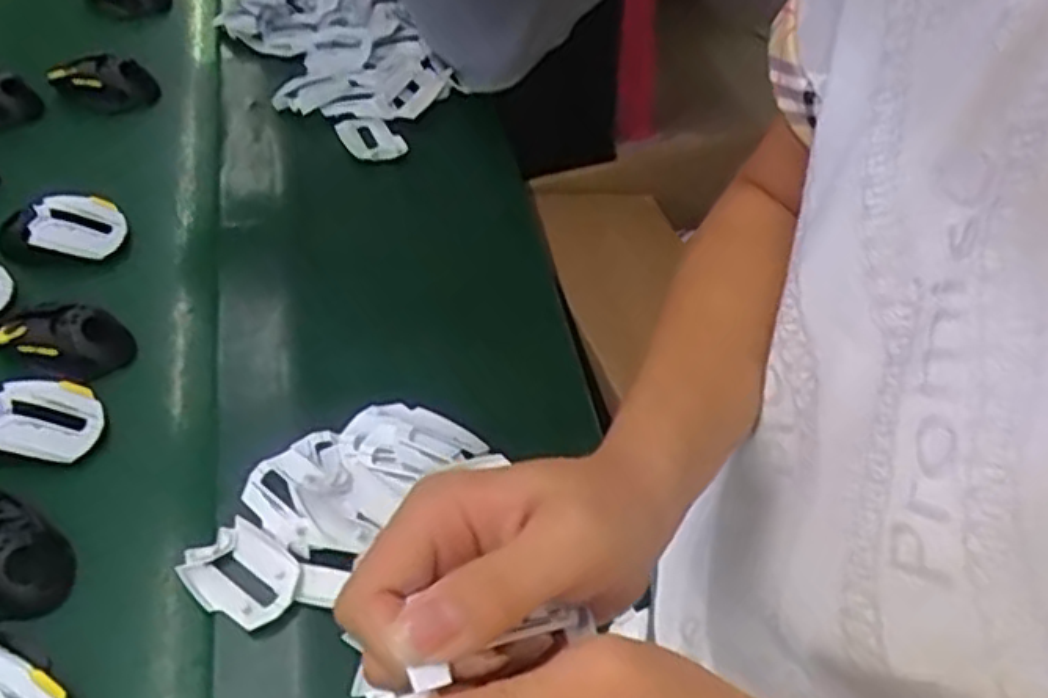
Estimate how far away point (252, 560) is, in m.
0.609
